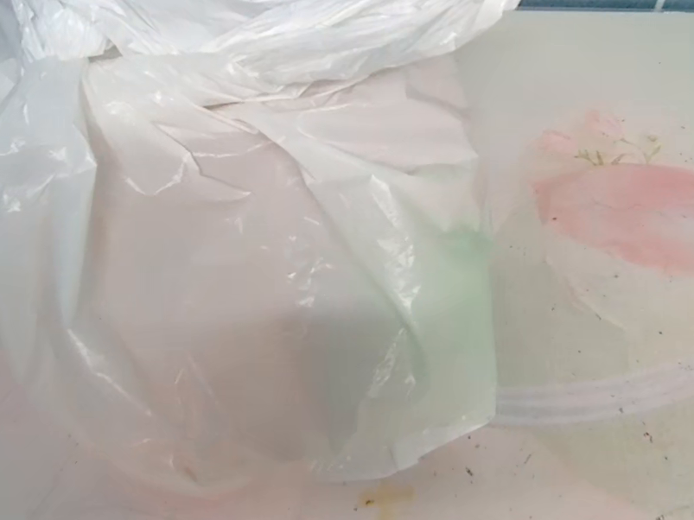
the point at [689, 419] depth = 264 millimeters
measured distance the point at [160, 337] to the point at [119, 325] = 14 millimeters
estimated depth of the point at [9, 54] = 239 millimeters
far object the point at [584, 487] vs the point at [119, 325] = the point at [584, 487]
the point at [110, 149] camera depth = 228 millimeters
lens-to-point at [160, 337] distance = 216 millimeters
